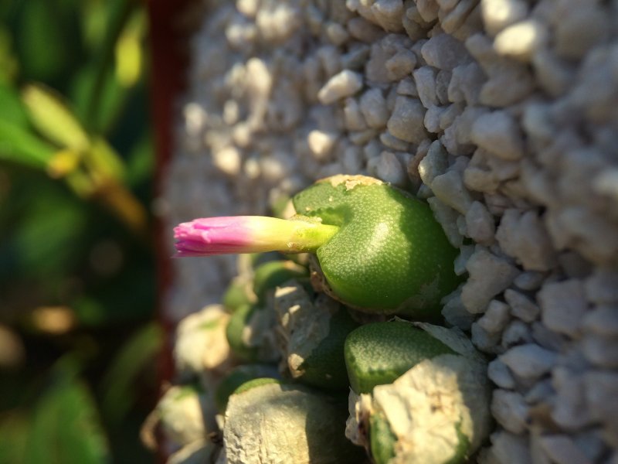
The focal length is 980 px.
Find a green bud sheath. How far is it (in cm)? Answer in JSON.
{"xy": [381, 247], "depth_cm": 8.1}
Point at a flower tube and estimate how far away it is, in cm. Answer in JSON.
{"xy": [249, 234], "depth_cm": 8.2}
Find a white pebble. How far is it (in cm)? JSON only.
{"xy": [485, 279], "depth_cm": 7.8}
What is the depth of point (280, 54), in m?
0.106
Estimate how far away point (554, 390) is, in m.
0.073
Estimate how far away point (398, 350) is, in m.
0.078
